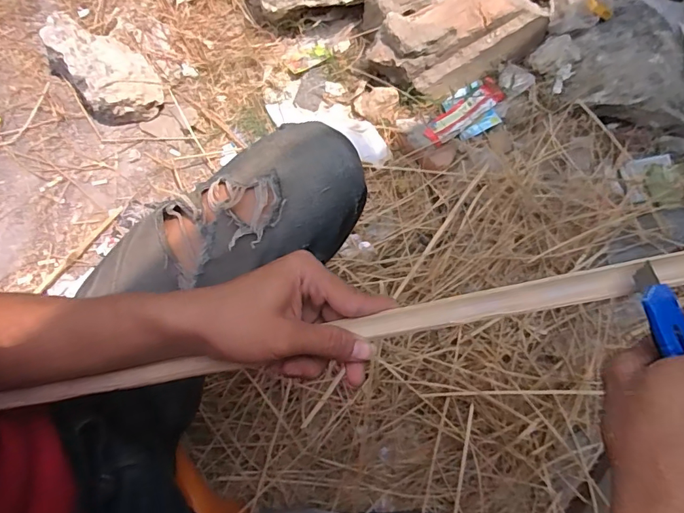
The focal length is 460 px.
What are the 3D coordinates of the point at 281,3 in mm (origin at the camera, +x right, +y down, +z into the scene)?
(-136, -560, 987)

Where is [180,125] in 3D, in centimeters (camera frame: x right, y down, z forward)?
(-36.0, -29.1, 98.7)

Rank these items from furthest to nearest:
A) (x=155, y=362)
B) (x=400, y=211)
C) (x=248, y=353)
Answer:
(x=400, y=211), (x=155, y=362), (x=248, y=353)

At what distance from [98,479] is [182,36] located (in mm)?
1006

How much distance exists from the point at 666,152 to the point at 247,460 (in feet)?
3.294

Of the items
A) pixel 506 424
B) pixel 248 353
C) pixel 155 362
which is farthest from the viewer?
pixel 506 424

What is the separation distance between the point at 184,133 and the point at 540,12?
0.787 m

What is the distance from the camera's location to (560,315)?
84.3cm

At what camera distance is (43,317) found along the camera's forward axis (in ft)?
1.133

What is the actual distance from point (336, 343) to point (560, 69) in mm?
945

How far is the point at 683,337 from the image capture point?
280mm

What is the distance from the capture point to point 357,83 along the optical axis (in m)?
1.002

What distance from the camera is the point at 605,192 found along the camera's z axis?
3.013 feet

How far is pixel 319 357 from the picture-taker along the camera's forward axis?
1.096 feet

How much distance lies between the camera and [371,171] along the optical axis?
930 millimetres

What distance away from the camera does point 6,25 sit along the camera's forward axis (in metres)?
1.036

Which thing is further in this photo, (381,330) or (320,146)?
(320,146)

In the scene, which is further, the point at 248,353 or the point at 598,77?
the point at 598,77

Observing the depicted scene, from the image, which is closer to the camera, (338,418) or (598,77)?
(338,418)

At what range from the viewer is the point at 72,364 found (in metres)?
0.353

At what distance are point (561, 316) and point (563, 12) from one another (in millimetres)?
646

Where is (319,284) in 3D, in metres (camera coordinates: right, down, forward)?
(-0.016, 0.020, 0.320)

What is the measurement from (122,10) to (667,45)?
4.009 ft
